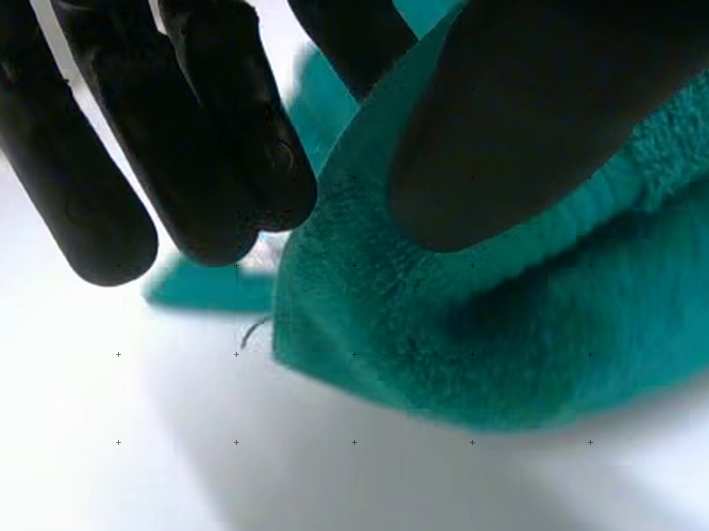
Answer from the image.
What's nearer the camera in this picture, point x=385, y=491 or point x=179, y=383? Point x=385, y=491
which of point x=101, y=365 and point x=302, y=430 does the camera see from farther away Point x=101, y=365
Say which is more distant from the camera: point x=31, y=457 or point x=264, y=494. Point x=31, y=457
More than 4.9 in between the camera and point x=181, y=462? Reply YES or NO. YES
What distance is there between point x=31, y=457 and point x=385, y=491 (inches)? Around 7.2 in
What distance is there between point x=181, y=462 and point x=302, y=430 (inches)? Around 2.1 in
